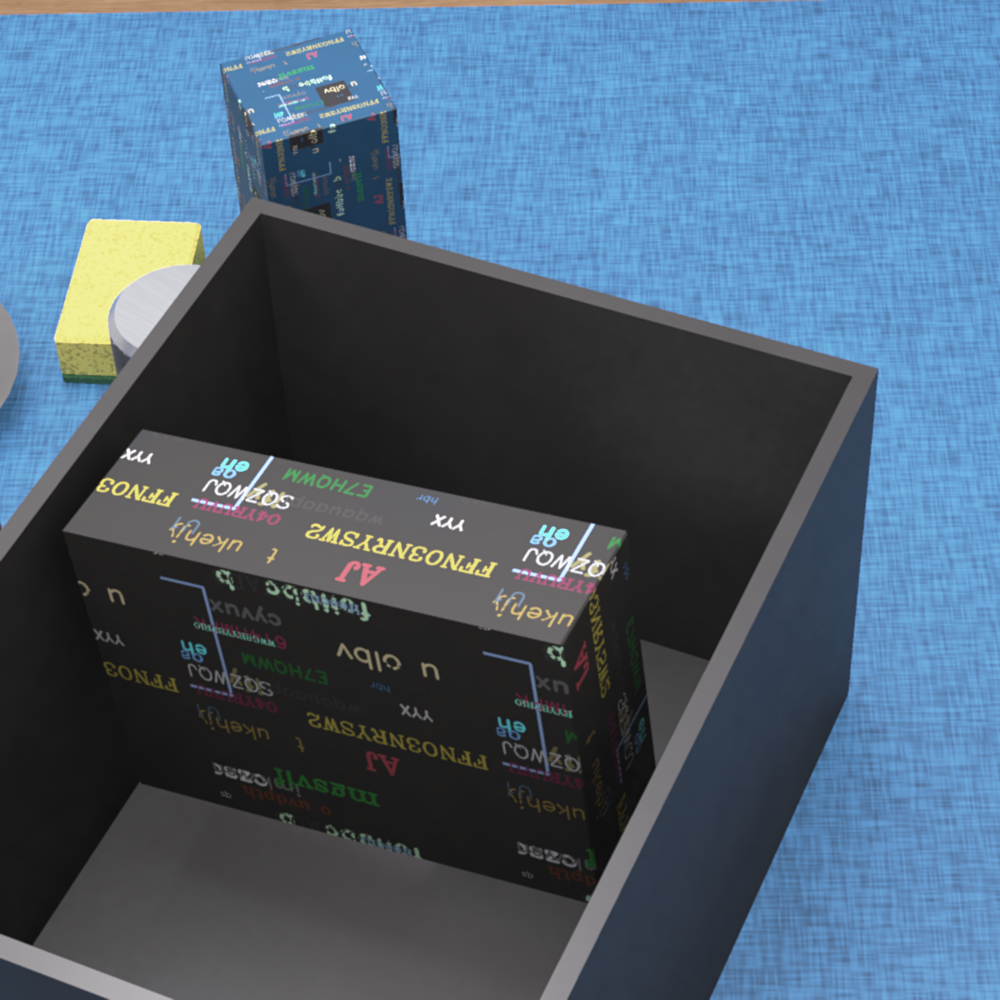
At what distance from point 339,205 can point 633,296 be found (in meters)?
0.23

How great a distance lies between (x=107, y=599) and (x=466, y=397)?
22.0cm

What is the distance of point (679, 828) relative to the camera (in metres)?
1.04

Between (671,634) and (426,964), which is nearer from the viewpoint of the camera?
(426,964)

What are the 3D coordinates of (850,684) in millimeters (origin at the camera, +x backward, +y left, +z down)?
(-1320, -170, 89)

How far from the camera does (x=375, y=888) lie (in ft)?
4.08

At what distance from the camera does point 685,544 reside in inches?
50.20

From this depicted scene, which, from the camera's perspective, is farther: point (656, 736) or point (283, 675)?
point (656, 736)

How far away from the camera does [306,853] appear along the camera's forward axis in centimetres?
126.0

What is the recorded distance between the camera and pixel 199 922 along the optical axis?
48.65 inches

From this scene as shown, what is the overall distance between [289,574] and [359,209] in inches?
12.83

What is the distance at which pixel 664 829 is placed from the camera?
1018 millimetres

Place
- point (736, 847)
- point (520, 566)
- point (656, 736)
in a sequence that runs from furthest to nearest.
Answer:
point (656, 736) → point (736, 847) → point (520, 566)

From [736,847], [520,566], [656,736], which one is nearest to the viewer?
[520,566]

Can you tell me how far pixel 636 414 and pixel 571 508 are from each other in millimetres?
83

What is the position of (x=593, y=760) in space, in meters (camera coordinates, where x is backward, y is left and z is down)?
(-1.083, -0.037, 0.104)

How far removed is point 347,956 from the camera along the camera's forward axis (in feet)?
4.00

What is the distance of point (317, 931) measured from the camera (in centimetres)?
123.0

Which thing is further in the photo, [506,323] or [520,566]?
[506,323]

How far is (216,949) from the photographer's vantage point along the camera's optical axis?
1225mm

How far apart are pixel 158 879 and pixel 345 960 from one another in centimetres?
9.9

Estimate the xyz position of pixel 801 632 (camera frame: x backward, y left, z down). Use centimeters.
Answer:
(-116.0, -12.9, 5.6)

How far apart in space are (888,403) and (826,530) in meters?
0.32
